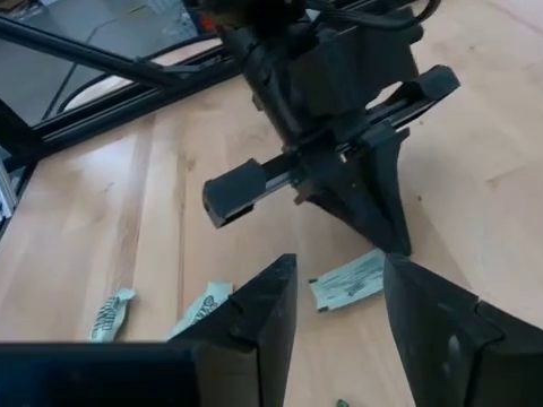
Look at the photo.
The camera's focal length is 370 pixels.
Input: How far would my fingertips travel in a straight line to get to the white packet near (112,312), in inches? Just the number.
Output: 9.2
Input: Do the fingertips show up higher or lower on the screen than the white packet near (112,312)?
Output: higher
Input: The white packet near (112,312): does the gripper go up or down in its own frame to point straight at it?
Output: down
